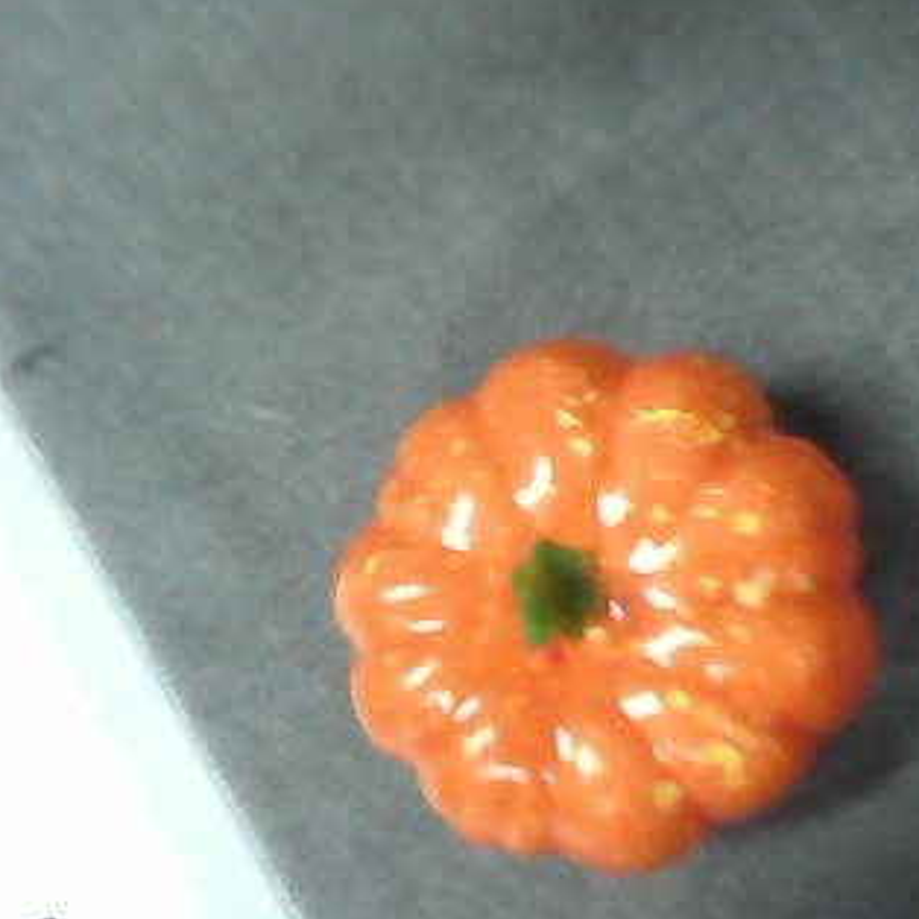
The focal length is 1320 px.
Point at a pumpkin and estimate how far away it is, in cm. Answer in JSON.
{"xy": [601, 601], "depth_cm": 18.9}
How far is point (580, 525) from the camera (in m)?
0.192
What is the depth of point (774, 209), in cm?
23.5
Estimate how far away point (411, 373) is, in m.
0.247
